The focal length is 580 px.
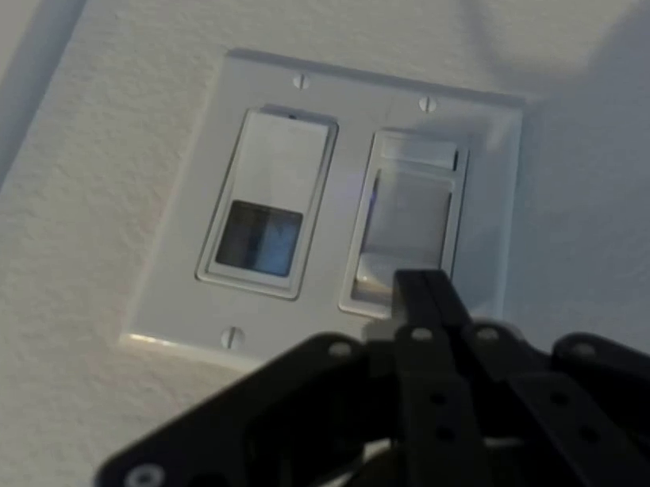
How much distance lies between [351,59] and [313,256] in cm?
8.4

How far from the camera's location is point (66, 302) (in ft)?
0.60

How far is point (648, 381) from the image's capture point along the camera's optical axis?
0.11m

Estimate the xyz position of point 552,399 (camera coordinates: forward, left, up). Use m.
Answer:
(0.098, -0.038, -0.026)

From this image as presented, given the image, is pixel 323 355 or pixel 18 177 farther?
pixel 18 177

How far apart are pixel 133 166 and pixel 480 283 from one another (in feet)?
0.41

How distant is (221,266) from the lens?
18.3 cm

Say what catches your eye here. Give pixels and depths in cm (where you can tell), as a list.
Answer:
- white rocker (284,161): 19.7 cm
- dark window (259,239)
- pale knob (378,269): 18.3 cm

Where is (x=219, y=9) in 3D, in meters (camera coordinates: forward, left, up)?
(0.229, 0.042, 0.092)

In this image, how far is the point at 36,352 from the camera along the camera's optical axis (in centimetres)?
17.8

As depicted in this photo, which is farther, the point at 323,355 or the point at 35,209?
the point at 35,209

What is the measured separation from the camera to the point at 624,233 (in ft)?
0.66

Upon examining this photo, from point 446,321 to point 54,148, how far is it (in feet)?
0.49

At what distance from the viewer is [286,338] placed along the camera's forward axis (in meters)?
0.18

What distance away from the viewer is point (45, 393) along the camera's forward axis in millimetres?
173

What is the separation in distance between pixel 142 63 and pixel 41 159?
0.05m

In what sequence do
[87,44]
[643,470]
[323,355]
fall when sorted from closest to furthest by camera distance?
[643,470], [323,355], [87,44]

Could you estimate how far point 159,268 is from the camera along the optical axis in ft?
0.60
